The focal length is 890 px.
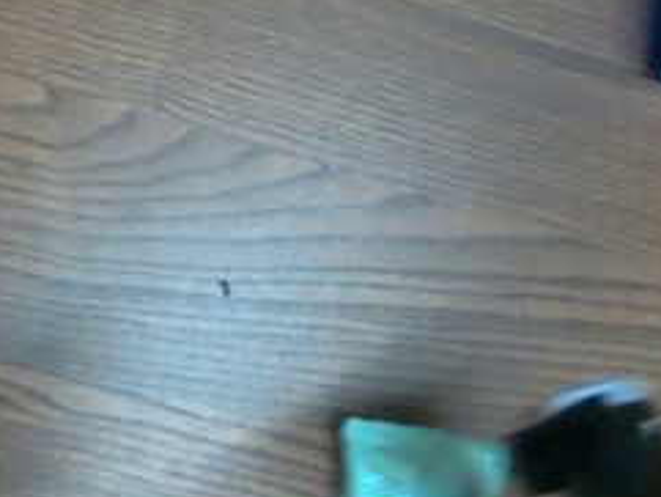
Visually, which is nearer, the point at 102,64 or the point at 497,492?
the point at 102,64

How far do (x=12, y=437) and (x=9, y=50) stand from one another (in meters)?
0.17

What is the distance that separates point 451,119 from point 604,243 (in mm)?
98

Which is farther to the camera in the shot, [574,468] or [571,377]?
[571,377]

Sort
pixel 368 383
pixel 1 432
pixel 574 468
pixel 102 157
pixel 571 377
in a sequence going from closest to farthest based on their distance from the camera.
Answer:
pixel 574 468 → pixel 1 432 → pixel 102 157 → pixel 368 383 → pixel 571 377

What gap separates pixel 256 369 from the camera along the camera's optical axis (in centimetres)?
39.7

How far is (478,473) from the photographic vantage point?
42.6 cm

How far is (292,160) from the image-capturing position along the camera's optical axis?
0.41 m

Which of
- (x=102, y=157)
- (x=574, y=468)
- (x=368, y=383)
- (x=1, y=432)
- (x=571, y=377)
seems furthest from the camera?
(x=571, y=377)

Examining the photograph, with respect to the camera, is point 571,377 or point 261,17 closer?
point 261,17

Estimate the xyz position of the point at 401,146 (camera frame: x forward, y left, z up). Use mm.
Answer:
(433, -31, 48)

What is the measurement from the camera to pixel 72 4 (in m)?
0.39

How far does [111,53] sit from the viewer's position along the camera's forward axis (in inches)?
15.32

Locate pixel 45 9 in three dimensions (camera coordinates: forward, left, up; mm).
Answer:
(381, 126, 106)

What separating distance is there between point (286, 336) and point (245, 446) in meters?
0.05

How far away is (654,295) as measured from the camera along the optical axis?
47.3 cm

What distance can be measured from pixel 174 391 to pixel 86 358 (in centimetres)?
4.1

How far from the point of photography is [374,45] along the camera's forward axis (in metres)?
0.43

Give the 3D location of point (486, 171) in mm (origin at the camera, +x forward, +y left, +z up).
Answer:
(448, -72, 37)

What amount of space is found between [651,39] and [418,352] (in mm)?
205

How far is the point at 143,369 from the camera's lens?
14.93 inches

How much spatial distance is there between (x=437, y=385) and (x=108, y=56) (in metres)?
0.21

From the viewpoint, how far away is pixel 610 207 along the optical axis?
1.539 feet
